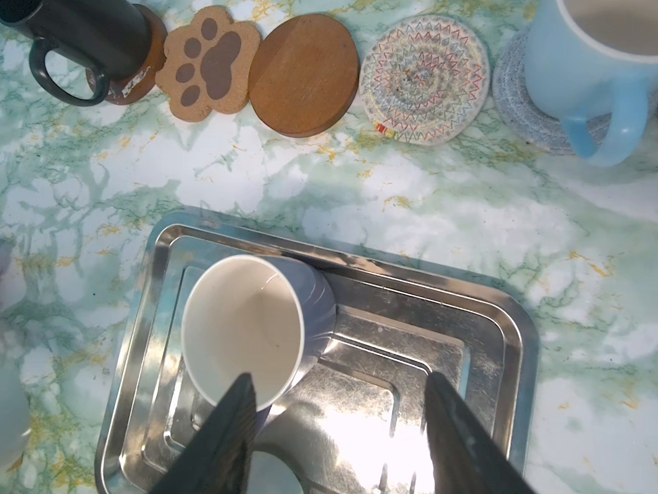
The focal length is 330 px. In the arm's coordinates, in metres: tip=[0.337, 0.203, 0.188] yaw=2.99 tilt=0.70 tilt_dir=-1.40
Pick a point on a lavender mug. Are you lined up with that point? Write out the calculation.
Lavender mug: at (244, 328)
Going straight down, the gripper lands at: (388, 318)
Gap right in the picture ≈ -0.113 m
Gap up in the picture ≈ -0.010 m
Picture right, in the arm's axes = (cos(yaw), sin(yaw)) = (cos(2.99), sin(2.99)) = (-0.989, 0.151)
Picture up, in the arm's axes = (-sin(yaw), cos(yaw)) = (-0.151, -0.989)
Move = gap right · picture right + gap up · picture up = -0.113 · (-0.989, 0.151) + (-0.010) · (-0.151, -0.989) = (0.113, -0.007) m
Target = tip + move = (0.337, 0.203) + (0.113, -0.007) = (0.450, 0.196) m
Length of the move = √(0.113² + (-0.007)²) = 0.113 m
Lined up (within 0.02 m)? 0.113 ≥ 0.02, so no
